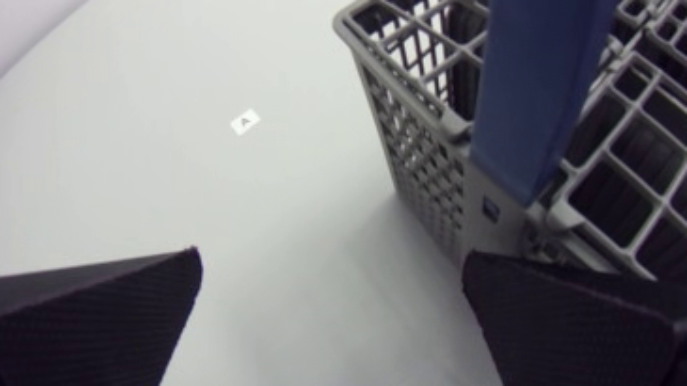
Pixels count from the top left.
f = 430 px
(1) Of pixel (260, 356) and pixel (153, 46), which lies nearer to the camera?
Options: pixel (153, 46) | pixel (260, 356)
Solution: pixel (260, 356)
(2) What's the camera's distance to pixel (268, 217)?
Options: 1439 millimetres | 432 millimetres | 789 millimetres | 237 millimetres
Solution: 237 millimetres
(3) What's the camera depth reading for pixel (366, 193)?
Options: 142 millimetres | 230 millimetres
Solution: 230 millimetres
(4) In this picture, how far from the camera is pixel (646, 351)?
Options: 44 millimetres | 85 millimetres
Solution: 44 millimetres
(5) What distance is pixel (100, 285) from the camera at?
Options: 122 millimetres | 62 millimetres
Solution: 62 millimetres
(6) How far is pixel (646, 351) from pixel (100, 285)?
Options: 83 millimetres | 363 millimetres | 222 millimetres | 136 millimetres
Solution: 83 millimetres
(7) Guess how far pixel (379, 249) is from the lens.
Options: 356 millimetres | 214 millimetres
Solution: 214 millimetres
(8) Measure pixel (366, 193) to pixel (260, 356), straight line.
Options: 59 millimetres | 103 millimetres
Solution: 103 millimetres
